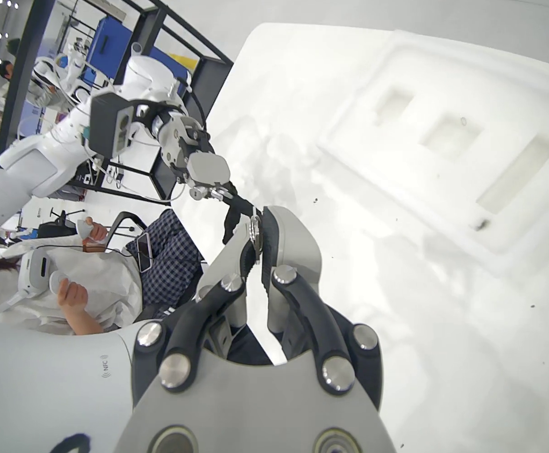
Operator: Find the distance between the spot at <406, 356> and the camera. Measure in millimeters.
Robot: 292 mm
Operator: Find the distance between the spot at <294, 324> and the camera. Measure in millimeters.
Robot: 82 mm
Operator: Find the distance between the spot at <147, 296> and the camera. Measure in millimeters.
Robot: 788 mm
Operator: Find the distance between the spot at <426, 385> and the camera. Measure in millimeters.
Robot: 274 mm
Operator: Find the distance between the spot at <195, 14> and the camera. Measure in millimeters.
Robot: 2074 mm
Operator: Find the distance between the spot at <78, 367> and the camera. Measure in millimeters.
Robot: 306 mm
